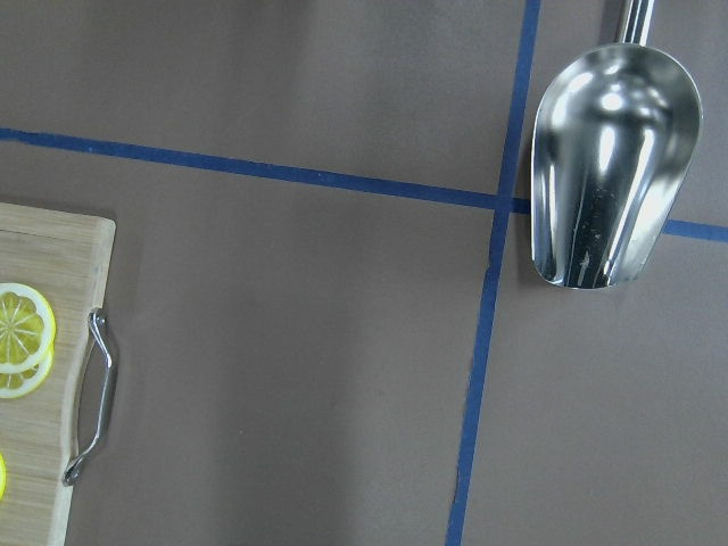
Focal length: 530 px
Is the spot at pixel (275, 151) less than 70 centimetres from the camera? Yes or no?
Yes
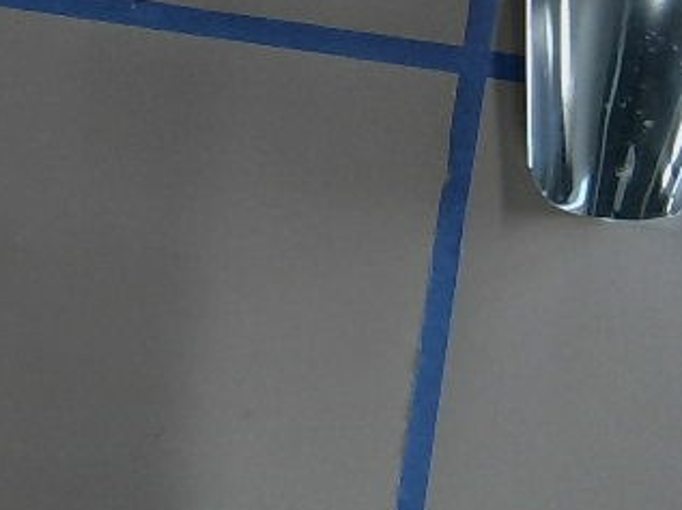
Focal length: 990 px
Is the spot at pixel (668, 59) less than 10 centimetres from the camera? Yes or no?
No
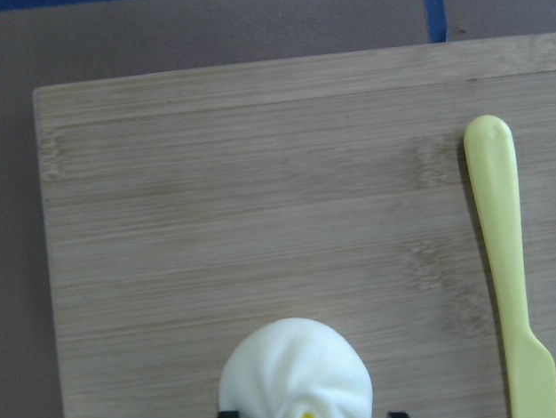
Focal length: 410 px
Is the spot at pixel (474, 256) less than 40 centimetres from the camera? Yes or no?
Yes
